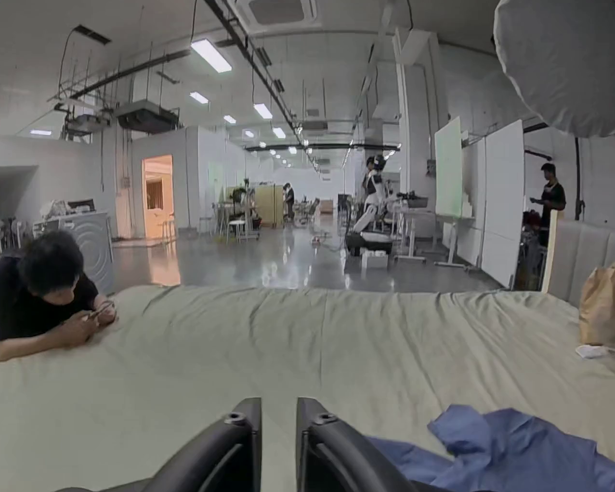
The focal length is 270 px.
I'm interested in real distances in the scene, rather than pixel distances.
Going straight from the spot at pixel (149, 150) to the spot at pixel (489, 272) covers 7.9 m.
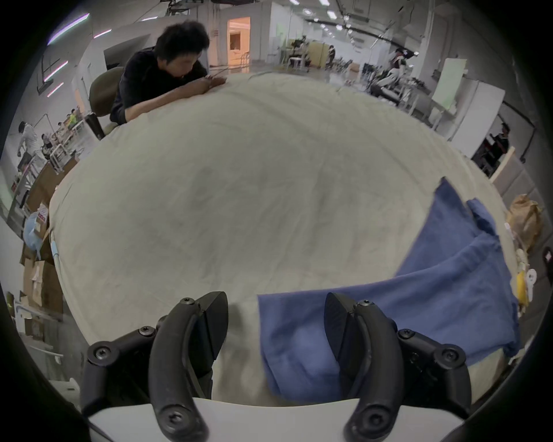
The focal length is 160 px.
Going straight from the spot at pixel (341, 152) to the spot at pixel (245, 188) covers 0.2 m.
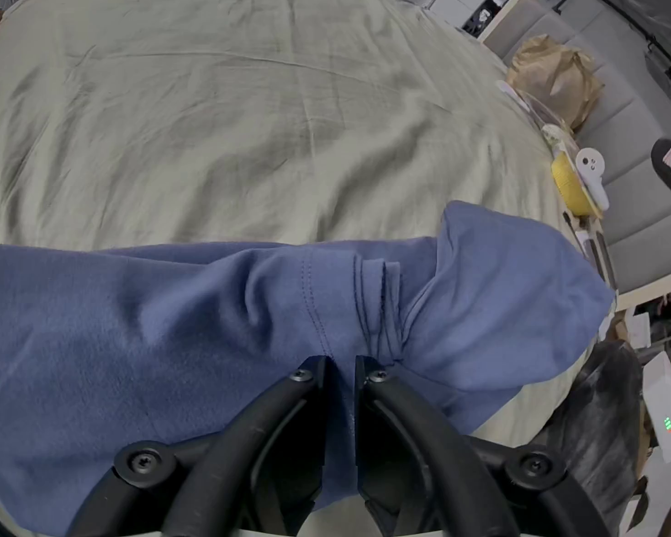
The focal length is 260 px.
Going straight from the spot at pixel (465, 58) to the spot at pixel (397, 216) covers 0.6 m.
